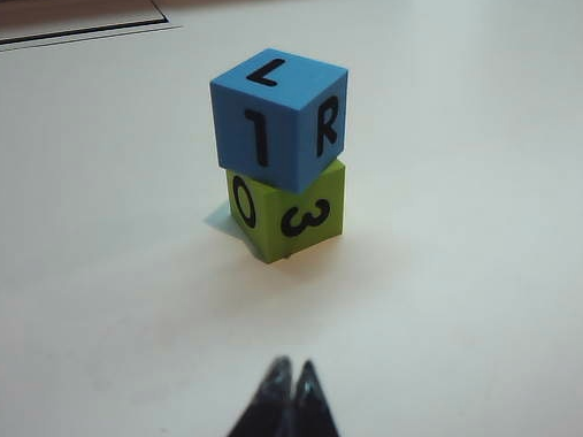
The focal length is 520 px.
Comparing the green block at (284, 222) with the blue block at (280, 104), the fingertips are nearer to the blue block.
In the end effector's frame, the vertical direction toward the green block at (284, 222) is down.
